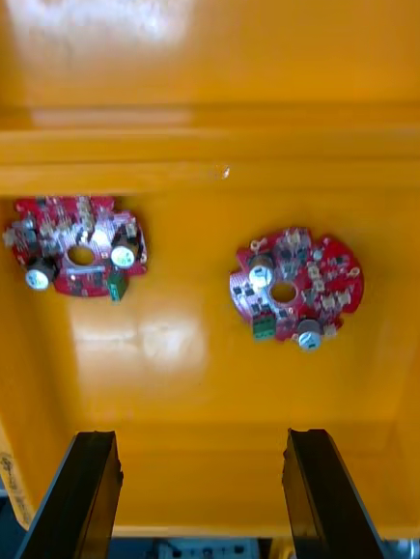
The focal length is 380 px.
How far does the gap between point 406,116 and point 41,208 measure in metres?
0.213

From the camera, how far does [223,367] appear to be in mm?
317

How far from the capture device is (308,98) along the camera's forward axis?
0.217 meters

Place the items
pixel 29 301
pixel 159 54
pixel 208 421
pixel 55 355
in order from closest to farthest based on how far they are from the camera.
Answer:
pixel 159 54, pixel 29 301, pixel 55 355, pixel 208 421

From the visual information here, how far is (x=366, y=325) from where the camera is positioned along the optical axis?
0.969ft

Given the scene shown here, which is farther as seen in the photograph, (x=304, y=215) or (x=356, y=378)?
(x=356, y=378)

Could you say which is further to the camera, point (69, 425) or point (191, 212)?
point (69, 425)

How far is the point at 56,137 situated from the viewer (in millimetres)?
168

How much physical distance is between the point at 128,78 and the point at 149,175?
0.078 m

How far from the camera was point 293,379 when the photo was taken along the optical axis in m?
0.323

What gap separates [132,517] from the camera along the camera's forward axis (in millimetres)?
329

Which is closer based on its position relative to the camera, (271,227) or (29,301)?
(271,227)

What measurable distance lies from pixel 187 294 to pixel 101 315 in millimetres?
69

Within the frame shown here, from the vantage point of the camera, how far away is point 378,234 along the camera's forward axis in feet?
0.846

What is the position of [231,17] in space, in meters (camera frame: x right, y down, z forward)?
(0.012, -0.142, 0.198)

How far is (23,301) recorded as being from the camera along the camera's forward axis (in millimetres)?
274

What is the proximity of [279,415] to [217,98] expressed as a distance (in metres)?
0.266

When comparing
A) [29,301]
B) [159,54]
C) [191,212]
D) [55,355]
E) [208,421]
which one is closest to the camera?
[159,54]

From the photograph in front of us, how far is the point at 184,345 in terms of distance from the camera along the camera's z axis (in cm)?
30.5

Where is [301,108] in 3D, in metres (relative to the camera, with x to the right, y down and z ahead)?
(0.054, -0.100, 0.217)

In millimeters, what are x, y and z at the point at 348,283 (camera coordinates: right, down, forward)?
(95, 2, 261)

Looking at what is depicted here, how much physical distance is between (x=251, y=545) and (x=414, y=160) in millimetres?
2248

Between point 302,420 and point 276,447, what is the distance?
0.133ft
